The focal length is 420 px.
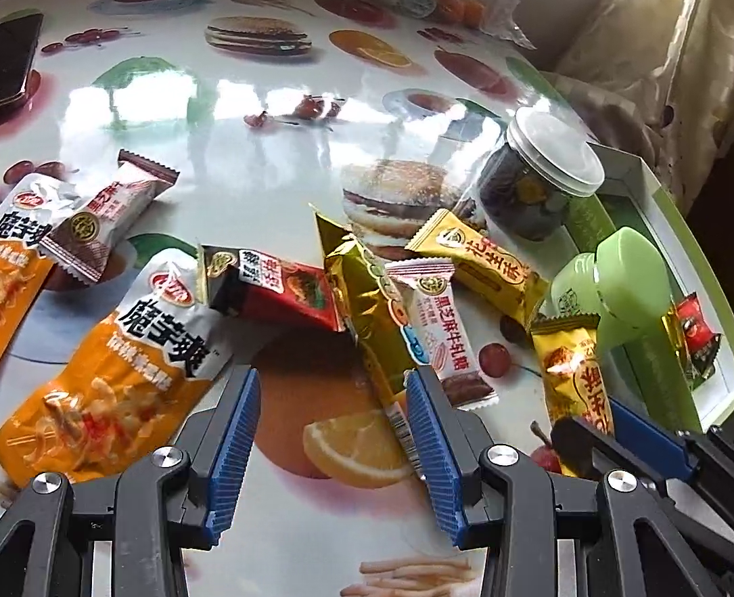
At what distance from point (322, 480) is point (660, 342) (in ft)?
0.703

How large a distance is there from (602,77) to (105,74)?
32.21 inches

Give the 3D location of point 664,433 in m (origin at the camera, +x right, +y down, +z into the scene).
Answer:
(0.125, 0.058, 0.135)

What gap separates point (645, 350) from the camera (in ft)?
0.735

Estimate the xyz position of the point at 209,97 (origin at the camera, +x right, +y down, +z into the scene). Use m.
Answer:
(-0.101, -0.130, 0.233)

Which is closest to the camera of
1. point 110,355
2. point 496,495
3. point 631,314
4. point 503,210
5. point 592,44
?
point 496,495

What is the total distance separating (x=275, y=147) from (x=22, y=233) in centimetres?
14.8

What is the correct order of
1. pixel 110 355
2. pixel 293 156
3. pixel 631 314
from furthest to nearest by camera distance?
pixel 293 156 → pixel 631 314 → pixel 110 355

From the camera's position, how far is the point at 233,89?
0.244m

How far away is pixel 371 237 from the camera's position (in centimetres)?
21.4

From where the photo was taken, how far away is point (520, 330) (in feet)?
0.711

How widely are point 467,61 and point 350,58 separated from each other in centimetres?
15.9

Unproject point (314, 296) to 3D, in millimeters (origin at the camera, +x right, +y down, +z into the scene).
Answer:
(-22, -1, 173)

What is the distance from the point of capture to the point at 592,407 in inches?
5.89

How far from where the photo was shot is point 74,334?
138 millimetres

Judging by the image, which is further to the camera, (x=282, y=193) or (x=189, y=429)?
(x=282, y=193)

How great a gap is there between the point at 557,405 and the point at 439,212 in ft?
0.407

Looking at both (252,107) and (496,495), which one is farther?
(252,107)

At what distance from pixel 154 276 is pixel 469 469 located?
0.462 feet

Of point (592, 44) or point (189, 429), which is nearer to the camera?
point (189, 429)

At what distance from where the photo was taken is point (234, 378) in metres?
0.110

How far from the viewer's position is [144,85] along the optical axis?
222 millimetres

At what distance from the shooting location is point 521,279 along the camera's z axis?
0.206m
